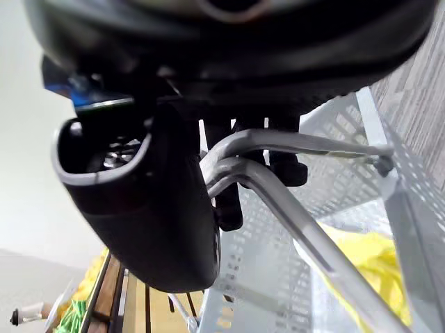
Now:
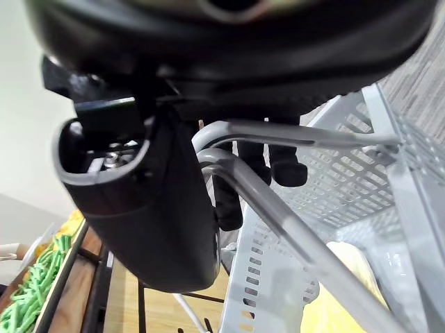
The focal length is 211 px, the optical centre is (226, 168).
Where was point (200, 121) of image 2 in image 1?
on the gripper
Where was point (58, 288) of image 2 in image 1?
out of view
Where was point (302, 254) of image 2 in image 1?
moved
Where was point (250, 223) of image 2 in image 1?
hidden
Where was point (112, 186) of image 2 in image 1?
on the gripper
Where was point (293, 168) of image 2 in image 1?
moved
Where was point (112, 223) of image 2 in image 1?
on the gripper
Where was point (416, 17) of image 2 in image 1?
on the gripper
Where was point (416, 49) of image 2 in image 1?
on the gripper
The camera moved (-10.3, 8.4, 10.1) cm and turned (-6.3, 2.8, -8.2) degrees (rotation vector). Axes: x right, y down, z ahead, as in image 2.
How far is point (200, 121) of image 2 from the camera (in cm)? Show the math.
Match in image 1: it moves with the camera, so can't triangulate
Estimated depth ≈ 8.2 cm
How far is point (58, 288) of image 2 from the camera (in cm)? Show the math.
Match in image 1: out of view, so can't triangulate
Estimated depth ≈ 40.0 cm
